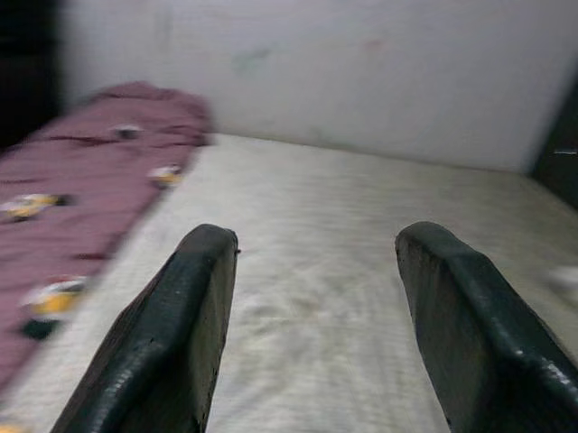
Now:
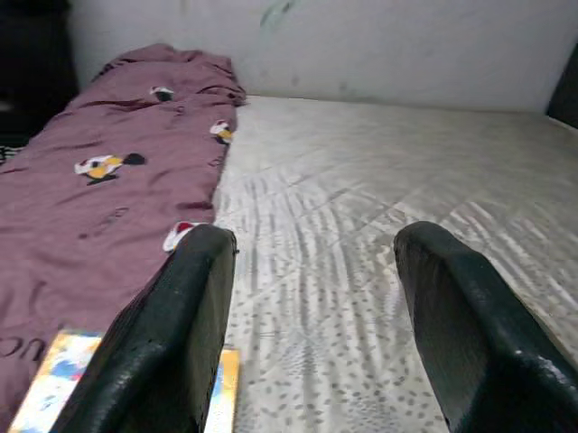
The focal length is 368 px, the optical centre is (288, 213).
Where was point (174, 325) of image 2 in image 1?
on the gripper
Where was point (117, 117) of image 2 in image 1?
[70, 153]
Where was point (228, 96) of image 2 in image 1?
[192, 136]
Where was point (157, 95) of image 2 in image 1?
[118, 132]
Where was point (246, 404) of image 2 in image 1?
out of view
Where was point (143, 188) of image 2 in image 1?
[51, 232]
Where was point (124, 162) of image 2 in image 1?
[51, 202]
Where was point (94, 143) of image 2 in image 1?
[35, 180]
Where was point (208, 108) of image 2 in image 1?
[165, 149]
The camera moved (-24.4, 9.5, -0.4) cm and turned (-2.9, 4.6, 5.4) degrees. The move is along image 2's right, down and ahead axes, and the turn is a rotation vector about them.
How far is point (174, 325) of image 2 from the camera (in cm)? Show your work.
Same point in image 1: it moves with the camera, so can't triangulate
Depth ≈ 5.9 cm
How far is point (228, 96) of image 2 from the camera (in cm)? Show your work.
Same point in image 1: (192, 136)
Lens distortion: small
Corrected for the turn = (192, 136) rotated by (2.9, -4.6, -5.4) degrees = (150, 125)
Shift in x = 150 - 228 = -78 px
Pixels from centre = 150 - 288 = -138 px
Depth = (focal length × move right - pixels from centre × move ahead) / shift = (368 × (-24.4) - (-138) × (-0.4)) / (-78) = (-8979.2 - 55.2) / (-78) = -9034.4 / (-78) = 115.8 cm
